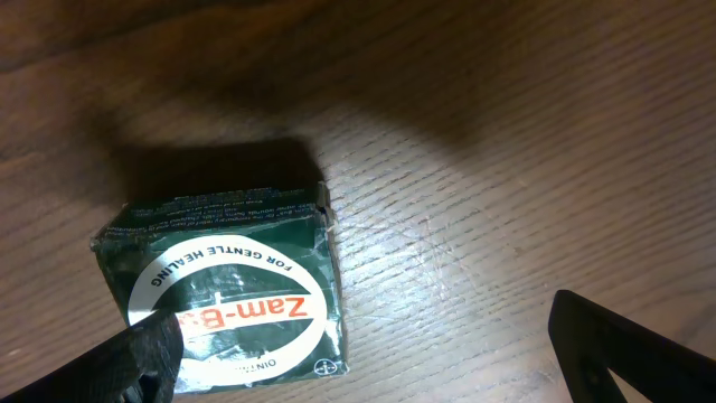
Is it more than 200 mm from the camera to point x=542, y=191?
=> no
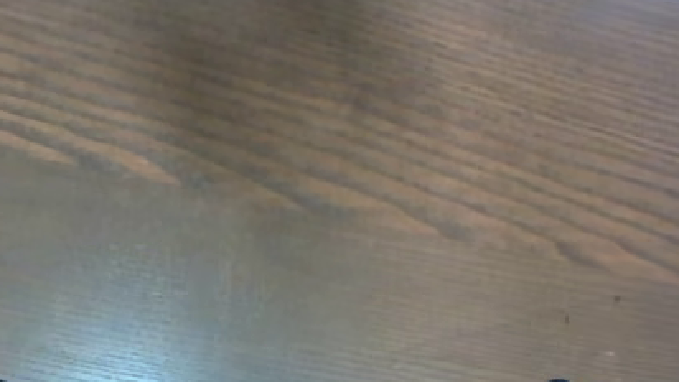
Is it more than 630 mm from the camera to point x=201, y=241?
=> no
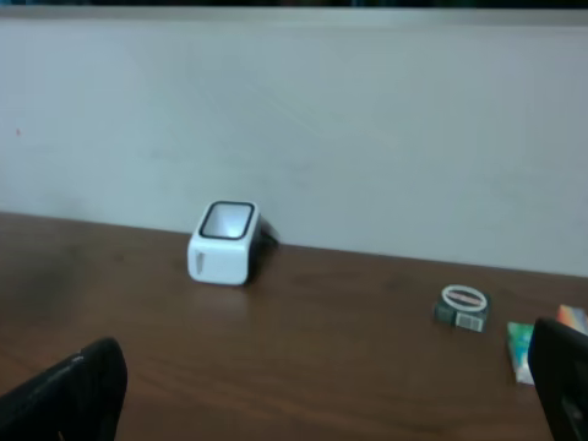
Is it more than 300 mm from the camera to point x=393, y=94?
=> yes
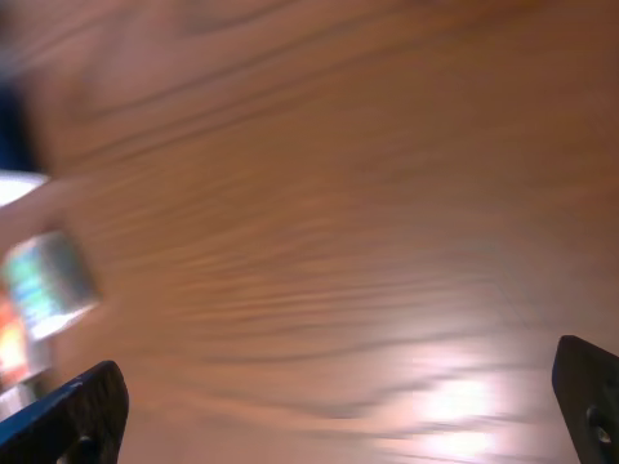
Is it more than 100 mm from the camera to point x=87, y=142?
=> yes
